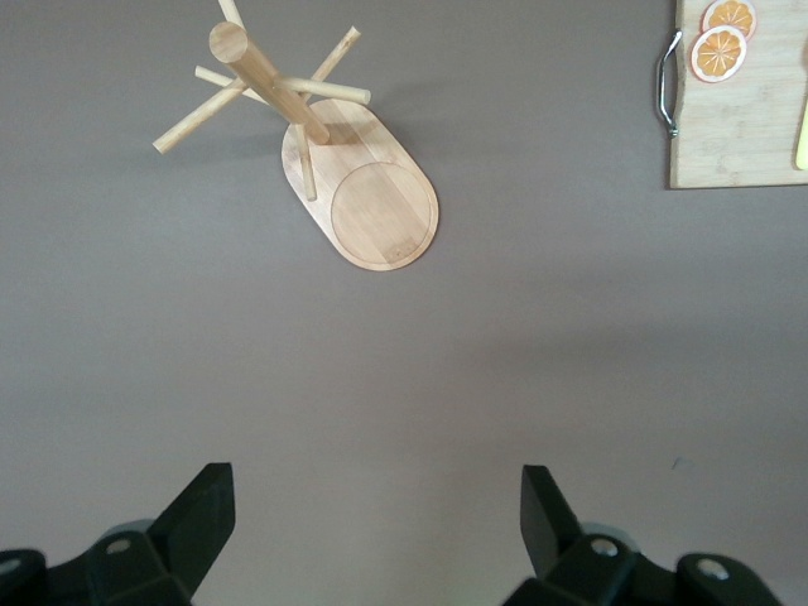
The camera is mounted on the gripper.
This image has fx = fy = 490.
### sideways and vertical correction to aim the gripper at the post @ (234, 49)? In millimetres, please. A rough figure will do. Answer in a sentence.
Centering the claw on the post @ (234, 49) means moving it 97 mm left and 208 mm up.

### In gripper-forward terms, how far away is the post @ (234, 49) from the tips? In millimetres, please. A rough figure will do. Answer in a sentence.
To be level with the post @ (234, 49), the gripper must still advance 152 mm.

